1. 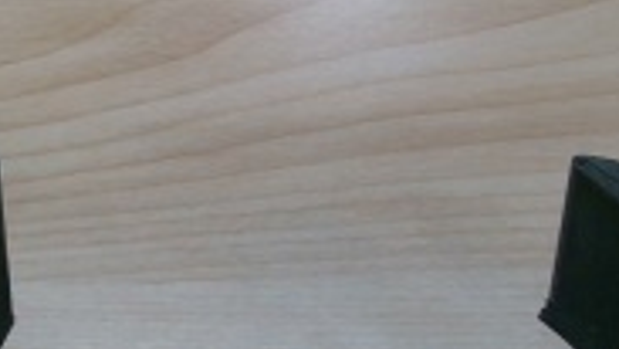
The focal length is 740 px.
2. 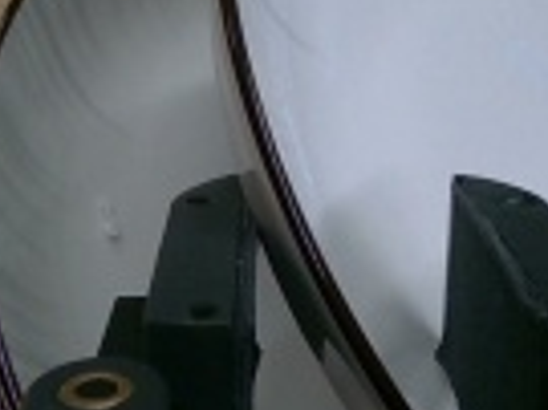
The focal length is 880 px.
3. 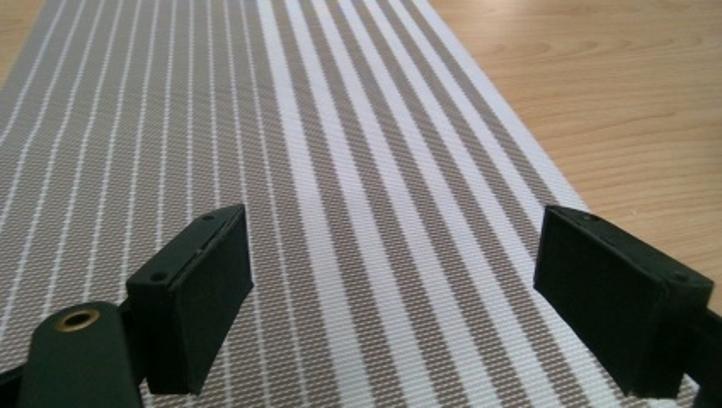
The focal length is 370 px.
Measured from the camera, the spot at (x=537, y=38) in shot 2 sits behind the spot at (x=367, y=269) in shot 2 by 6.2 centimetres.
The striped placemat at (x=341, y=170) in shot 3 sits 19.6 centimetres from the camera.
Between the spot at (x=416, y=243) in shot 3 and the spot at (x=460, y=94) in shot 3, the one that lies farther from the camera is the spot at (x=460, y=94) in shot 3.
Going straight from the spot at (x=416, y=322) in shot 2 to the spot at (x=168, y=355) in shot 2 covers 4.5 centimetres.
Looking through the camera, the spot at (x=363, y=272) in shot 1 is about 15.7 centimetres away.
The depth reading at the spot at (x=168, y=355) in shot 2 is 7.5 centimetres.
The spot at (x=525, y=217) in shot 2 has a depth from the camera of 8.9 centimetres.
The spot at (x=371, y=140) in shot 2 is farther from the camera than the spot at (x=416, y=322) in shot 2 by 2.1 centimetres.
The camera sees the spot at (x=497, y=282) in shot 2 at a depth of 8.2 centimetres.
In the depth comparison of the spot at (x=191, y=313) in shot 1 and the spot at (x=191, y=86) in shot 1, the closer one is the spot at (x=191, y=313) in shot 1.
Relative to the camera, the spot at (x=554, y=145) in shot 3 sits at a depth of 22.8 centimetres.
